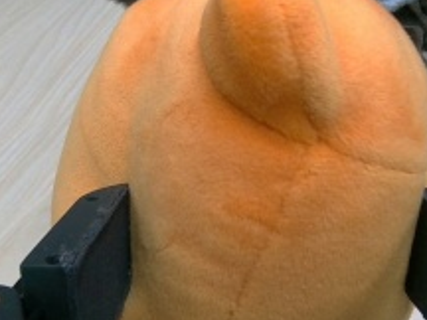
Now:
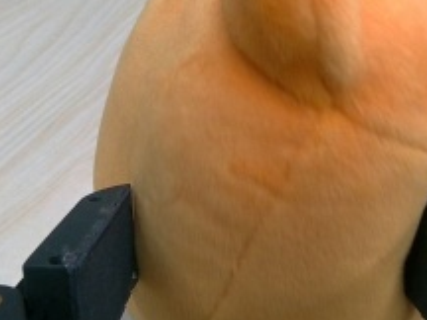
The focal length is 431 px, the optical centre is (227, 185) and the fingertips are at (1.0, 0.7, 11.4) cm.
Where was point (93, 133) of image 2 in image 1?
[45, 185]
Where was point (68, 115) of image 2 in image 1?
[18, 170]
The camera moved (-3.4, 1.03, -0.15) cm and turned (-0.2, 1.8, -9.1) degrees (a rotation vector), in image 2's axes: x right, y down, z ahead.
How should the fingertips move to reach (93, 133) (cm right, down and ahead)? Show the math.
Same point in image 1: (45, 185)
Lens distortion: small
Without the rotation = (45, 185) rotated by (0.2, -1.8, 9.1) degrees = (31, 153)
Shift in x = 31 - 93 = -62 px
Pixels from centre = 31 - 227 = -196 px
Depth = (focal length · move right - pixels from centre · move ahead) / shift = (431 · (-3.4) - (-196) · (-0.15)) / (-62) = (-1465.4 - 29.4) / (-62) = -1494.8 / (-62) = 24.1 cm
Right of the camera = (x - centre x) · depth / focal length = (93 - 227) · 24.1 / 431 = -7.5 cm
Down from the camera = (y - centre y) · depth / focal length = (133 - 185) · 24.1 / 431 = -2.9 cm
Offset = (right, down, depth) - fingertips = (-7.5, -2.9, 24.1) - (1.0, 0.7, 11.4) = (-8.5, -3.6, 12.7) cm
Between the fingers? no
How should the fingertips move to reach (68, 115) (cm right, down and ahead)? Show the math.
Same point in image 1: (18, 170)
Lens distortion: small
Without the rotation = (18, 170) rotated by (0.2, -1.8, 9.1) degrees = (6, 134)
Shift in x = 6 - 68 = -62 px
Pixels from centre = 6 - 227 = -221 px
Depth = (focal length · move right - pixels from centre · move ahead) / shift = (431 · (-3.4) - (-221) · (-0.15)) / (-62) = (-1465.4 - 33.15) / (-62) = -1498.55 / (-62) = 24.2 cm
Right of the camera = (x - centre x) · depth / focal length = (68 - 227) · 24.2 / 431 = -8.9 cm
Down from the camera = (y - centre y) · depth / focal length = (115 - 185) · 24.2 / 431 = -3.9 cm
Offset = (right, down, depth) - fingertips = (-8.9, -3.9, 24.2) - (1.0, 0.7, 11.4) = (-9.9, -4.6, 12.8) cm
Between the fingers? no
